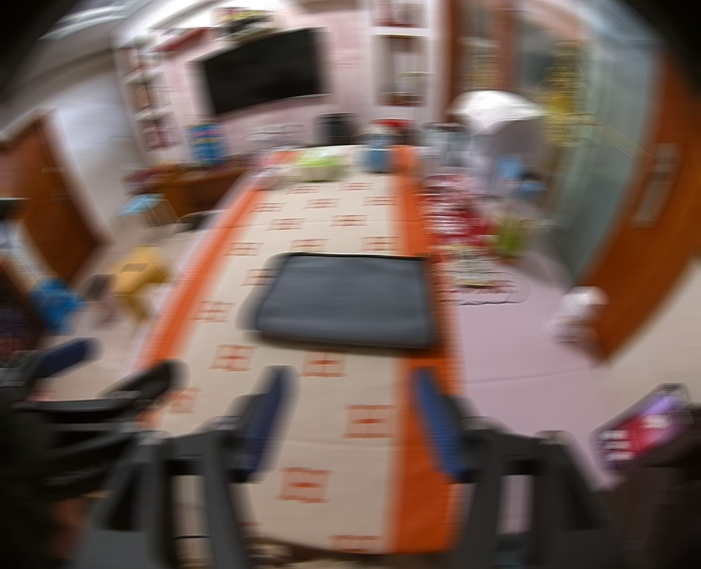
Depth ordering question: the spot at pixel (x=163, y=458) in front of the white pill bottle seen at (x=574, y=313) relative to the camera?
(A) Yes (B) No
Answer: (A)
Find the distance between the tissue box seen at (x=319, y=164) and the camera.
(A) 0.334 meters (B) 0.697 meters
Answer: (B)
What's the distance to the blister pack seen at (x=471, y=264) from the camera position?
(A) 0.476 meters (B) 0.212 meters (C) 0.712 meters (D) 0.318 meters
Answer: (A)
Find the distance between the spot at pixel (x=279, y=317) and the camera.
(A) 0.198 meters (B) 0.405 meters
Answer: (B)
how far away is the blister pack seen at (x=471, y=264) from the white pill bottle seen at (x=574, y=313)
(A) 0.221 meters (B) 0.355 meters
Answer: (A)
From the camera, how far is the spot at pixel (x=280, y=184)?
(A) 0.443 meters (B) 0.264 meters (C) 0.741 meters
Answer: (C)
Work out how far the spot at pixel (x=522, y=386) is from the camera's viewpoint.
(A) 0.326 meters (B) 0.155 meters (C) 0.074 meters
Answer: (A)
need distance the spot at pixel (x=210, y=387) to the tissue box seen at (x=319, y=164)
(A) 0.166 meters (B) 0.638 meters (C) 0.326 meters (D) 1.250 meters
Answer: (B)
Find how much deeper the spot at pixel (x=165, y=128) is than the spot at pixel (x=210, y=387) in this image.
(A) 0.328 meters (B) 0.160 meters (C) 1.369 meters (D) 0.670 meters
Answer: (C)
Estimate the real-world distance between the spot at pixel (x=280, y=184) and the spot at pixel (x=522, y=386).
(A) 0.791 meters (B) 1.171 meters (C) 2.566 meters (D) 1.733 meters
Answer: (A)
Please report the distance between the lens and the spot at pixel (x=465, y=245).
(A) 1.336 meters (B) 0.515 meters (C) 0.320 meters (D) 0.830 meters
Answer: (B)
